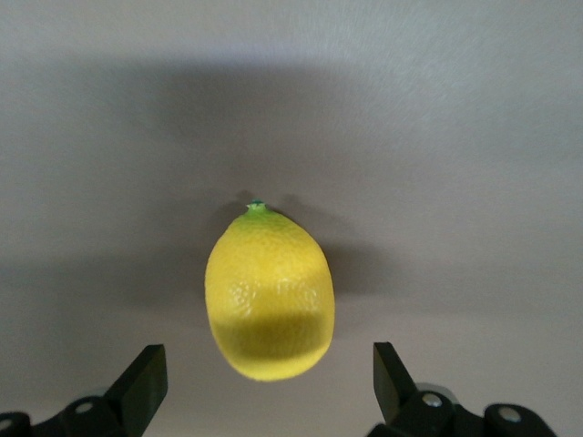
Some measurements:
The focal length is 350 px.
What's the straight-line gap from fingertip to the lemon at pixel 270,305 (cm)? about 2.1 cm
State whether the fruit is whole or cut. Whole
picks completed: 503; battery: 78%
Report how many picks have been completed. 503 picks have been completed.
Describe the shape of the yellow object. Oval, like an egg
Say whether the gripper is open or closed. Open
